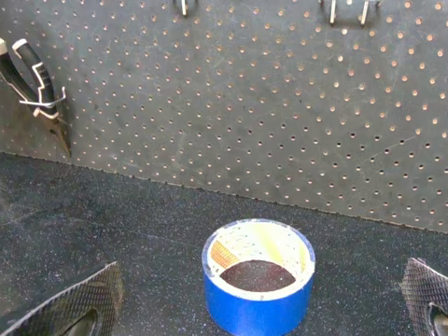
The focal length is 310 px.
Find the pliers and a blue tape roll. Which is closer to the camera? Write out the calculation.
Pliers: at (42, 102), depth ≈ 37.6 cm
Blue tape roll: at (251, 313), depth ≈ 22.1 cm
Comparison: 22.1 < 37.6
Closer: blue tape roll
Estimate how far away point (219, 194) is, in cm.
41.1
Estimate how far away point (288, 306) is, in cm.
22.7
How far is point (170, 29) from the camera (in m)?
0.336
